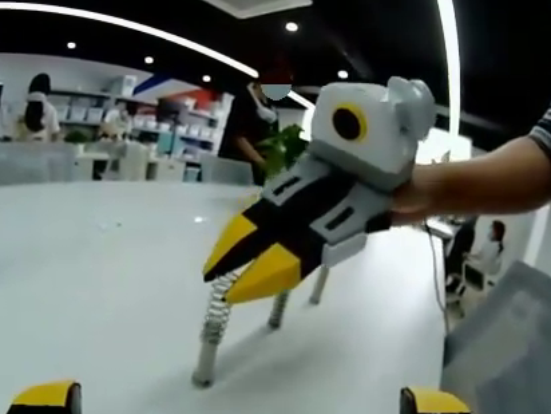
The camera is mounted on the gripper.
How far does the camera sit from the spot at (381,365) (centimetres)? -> About 25 centimetres from the camera.
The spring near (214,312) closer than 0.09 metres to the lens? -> No
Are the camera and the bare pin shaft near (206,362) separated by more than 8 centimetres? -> Yes
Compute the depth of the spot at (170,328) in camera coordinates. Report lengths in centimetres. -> That's 24 centimetres.
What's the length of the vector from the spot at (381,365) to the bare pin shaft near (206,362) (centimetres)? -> Straight line: 19 centimetres.
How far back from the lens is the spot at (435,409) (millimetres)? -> The spot at (435,409) sits about 70 millimetres away.
